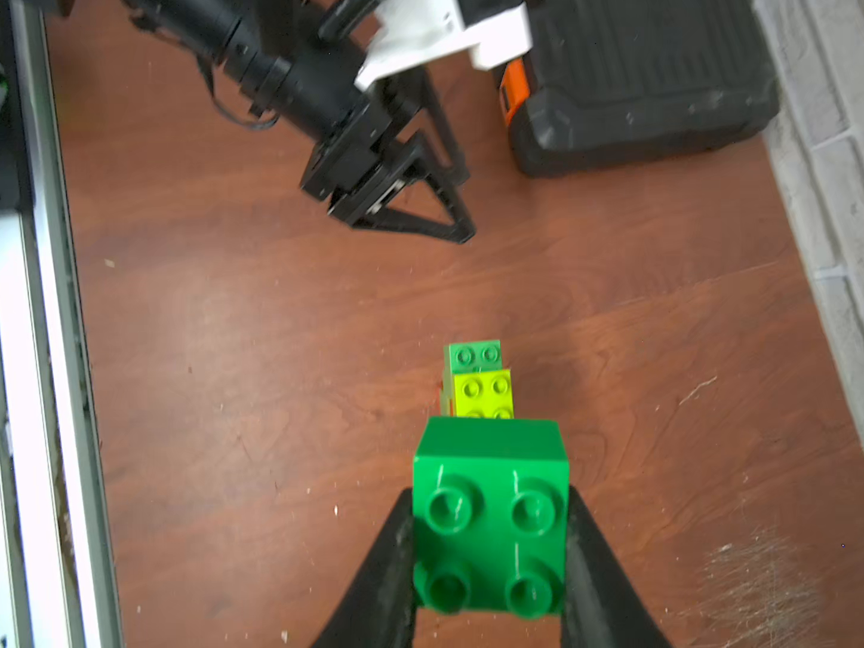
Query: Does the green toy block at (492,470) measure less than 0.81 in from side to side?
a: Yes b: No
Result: b
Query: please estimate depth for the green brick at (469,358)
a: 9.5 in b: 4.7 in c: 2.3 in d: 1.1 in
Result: a
